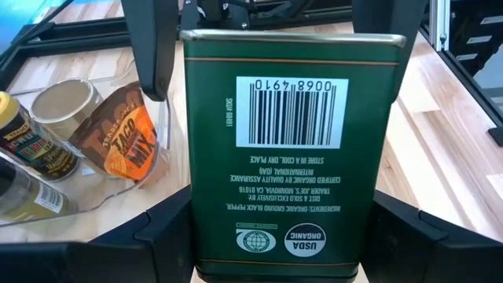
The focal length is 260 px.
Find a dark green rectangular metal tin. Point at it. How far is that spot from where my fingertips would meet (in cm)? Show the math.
Where the fingertips would meet: pixel (276, 188), depth ≈ 11.0 cm
Dark green rectangular metal tin: pixel (228, 54), depth ≈ 6.3 cm
Ahead = object depth − fingertip depth = 6.3 − 11.0 = -4.7 cm
Right of the fingertips ≈ -1.6 cm
Down from the fingertips ≈ -4.1 cm
Straight-line distance = √(ahead² + right² + down²) = √((-4.7)² + (-1.6)² + (-4.1)²) = 6.4 cm
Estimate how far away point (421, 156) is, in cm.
30.5
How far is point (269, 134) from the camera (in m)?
0.07
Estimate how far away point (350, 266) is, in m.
0.08
